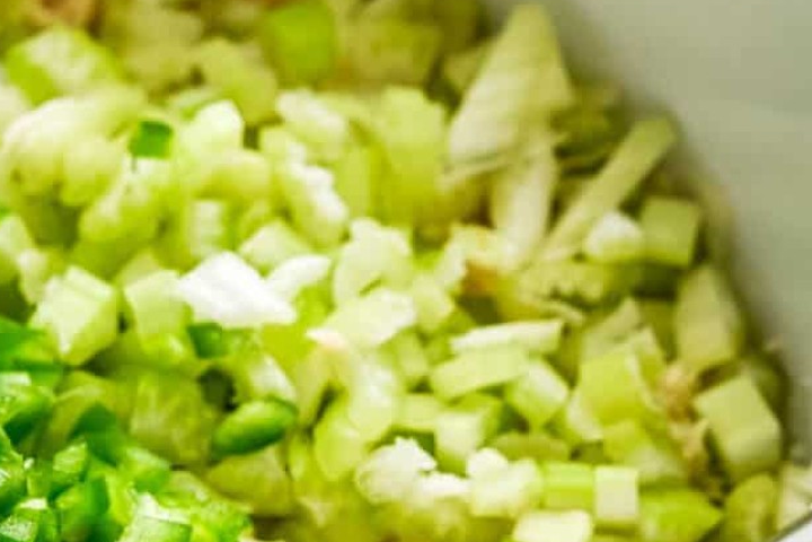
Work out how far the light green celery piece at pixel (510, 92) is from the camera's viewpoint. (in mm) 455 millimetres.
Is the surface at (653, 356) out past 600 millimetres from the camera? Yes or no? No.
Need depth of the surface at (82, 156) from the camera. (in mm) 446 millimetres.
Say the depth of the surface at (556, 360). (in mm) 446 millimetres.
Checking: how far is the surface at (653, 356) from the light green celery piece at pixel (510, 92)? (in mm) 48 millimetres.
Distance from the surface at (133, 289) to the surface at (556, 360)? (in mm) 66 millimetres.
